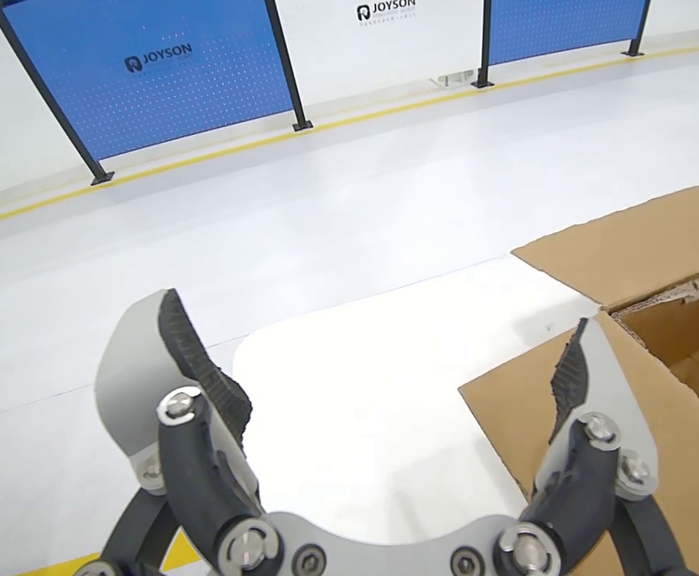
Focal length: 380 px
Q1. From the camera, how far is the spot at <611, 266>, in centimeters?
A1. 27.7 centimeters.

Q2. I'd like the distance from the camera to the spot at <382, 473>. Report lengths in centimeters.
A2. 35.3 centimeters.

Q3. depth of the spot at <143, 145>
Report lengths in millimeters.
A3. 2579 millimeters.

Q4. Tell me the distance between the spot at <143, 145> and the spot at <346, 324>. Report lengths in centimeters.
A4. 267.2 centimeters.

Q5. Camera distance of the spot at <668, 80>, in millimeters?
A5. 2493 millimeters.

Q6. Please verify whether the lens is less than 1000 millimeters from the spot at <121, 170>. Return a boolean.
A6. False

